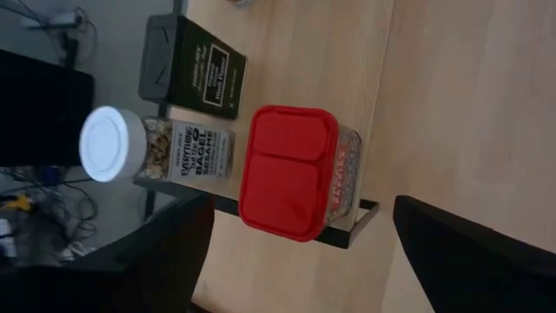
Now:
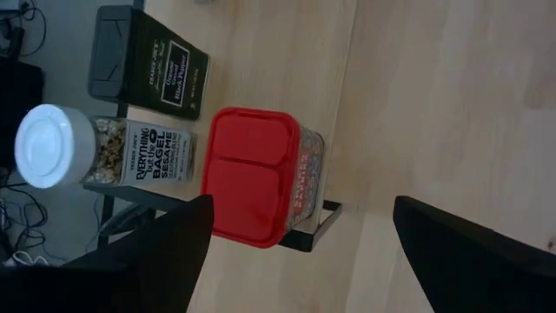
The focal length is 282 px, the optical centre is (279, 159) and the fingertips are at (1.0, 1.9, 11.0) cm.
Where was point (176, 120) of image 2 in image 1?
[216, 119]
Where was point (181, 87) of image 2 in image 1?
[221, 88]
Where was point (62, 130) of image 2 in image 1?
[119, 130]
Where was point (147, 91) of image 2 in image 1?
[190, 93]
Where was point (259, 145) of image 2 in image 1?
[298, 141]
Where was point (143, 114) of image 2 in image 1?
[185, 114]
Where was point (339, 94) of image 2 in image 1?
[376, 91]
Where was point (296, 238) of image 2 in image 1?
[333, 235]
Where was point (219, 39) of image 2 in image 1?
[256, 41]
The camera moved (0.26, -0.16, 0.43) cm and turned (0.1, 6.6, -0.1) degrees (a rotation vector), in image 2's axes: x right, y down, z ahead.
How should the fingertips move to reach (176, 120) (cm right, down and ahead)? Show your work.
Same point in image 1: (216, 119)
Lens distortion: small
Without the rotation = (216, 119) rotated by (-0.1, -6.6, 0.1) degrees = (181, 118)
Parallax in x = 181 - 176 = 5 px, too small to triangulate
Depth ≈ 24.5 cm
Right of the camera = (x - centre x) × depth / focal length = (176 - 279) × 24.5 / 282 = -8.9 cm
Down from the camera = (y - centre y) × depth / focal length = (120 - 159) × 24.5 / 282 = -3.4 cm
From the fingertips = (right, down, depth) - fingertips = (-8.9, -3.4, 24.5) - (1.0, 1.9, 11.0) = (-9.9, -5.3, 13.5) cm
Would closing now pinch that exact spot? no
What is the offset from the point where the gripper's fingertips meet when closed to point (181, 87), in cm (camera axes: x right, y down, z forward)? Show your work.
Same point in image 1: (221, 88)
Lens distortion: small
Without the rotation = (221, 88) rotated by (-0.1, -6.6, 0.1) degrees = (186, 86)
Parallax in x = 186 - 181 = 5 px, too small to triangulate
Depth ≈ 20.7 cm
Right of the camera = (x - centre x) × depth / focal length = (181 - 279) × 20.7 / 282 = -7.2 cm
Down from the camera = (y - centre y) × depth / focal length = (87 - 159) × 20.7 / 282 = -5.3 cm
From the fingertips = (right, down, depth) - fingertips = (-7.2, -5.3, 20.7) - (1.0, 1.9, 11.0) = (-8.2, -7.2, 9.7) cm
Would closing now pinch that exact spot? no
